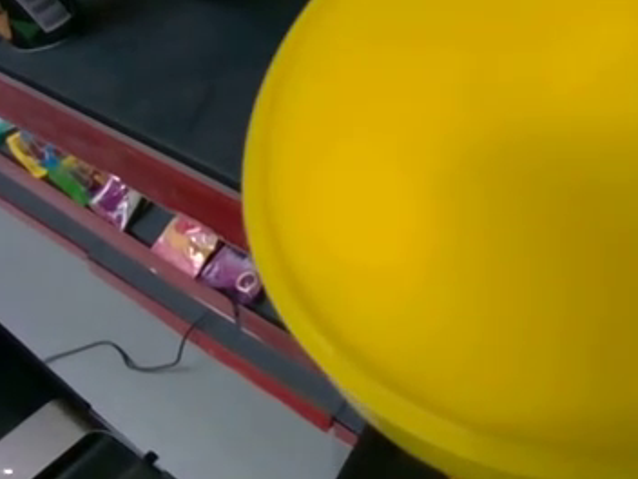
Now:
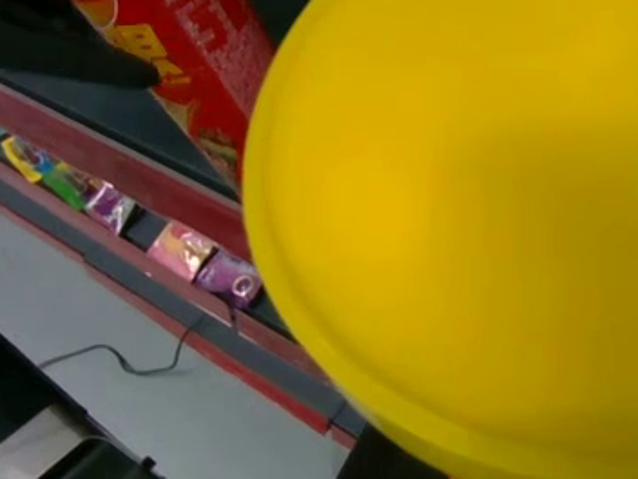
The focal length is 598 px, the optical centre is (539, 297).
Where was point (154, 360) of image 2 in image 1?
[158, 356]
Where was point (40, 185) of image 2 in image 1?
[45, 181]
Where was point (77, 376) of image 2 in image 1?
[80, 372]
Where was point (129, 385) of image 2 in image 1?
[132, 381]
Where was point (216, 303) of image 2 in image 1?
[220, 300]
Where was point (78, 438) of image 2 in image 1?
[82, 431]
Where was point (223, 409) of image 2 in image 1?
[226, 405]
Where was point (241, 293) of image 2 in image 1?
[245, 289]
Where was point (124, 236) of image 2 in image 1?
[128, 232]
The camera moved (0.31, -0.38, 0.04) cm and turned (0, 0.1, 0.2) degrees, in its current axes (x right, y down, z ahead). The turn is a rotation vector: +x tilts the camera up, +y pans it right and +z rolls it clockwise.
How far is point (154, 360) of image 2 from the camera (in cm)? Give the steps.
Same point in image 1: (158, 356)
Lens distortion: small
Corrected for the turn = (158, 356) rotated by (0, -0.1, -0.2) degrees = (157, 357)
Parallax in x = 157 - 154 = 3 px, too small to triangulate
Depth ≈ 138.0 cm
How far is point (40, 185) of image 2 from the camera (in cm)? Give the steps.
Same point in image 1: (45, 181)
Lens distortion: small
Corrected for the turn = (45, 181) rotated by (0, -0.1, -0.2) degrees = (43, 183)
Parallax in x = 43 - 40 = 3 px, too small to triangulate
Depth ≈ 104.5 cm
